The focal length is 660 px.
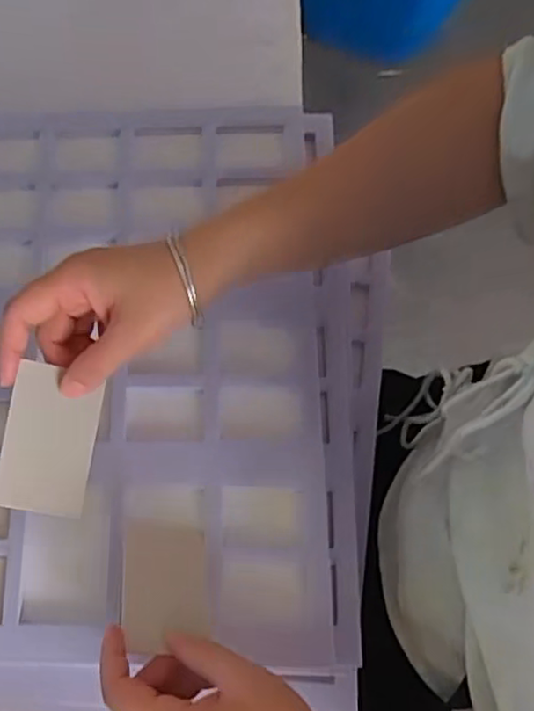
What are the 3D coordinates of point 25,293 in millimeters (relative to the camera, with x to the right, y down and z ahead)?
(-137, -34, 362)

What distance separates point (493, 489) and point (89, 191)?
363 mm

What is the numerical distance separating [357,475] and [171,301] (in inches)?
8.09

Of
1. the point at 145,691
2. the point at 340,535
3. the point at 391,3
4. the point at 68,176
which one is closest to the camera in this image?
the point at 145,691

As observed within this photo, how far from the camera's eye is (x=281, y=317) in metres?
0.50

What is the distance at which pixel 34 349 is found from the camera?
38.8cm

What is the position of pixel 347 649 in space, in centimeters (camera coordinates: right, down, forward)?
(5.0, 19.1, 41.3)

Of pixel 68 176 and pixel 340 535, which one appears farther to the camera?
pixel 68 176

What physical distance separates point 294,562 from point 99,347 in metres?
0.19

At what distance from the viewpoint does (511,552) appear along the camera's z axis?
357mm

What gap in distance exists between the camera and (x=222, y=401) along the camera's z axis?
45.8 cm

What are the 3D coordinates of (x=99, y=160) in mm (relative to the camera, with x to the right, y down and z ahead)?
(-138, -152, 541)

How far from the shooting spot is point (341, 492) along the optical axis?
460 mm

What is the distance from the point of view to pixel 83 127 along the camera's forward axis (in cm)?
54.8

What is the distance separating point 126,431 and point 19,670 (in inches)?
6.74

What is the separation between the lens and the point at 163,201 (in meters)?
0.53

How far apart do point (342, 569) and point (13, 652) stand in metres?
0.22

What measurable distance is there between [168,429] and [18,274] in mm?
173

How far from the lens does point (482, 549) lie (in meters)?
0.38

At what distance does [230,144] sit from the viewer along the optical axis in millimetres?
557

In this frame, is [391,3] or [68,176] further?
[391,3]

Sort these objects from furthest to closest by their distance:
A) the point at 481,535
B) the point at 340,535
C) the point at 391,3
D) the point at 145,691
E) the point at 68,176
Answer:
the point at 391,3 > the point at 68,176 > the point at 340,535 > the point at 481,535 > the point at 145,691

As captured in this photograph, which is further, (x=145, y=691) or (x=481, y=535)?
(x=481, y=535)
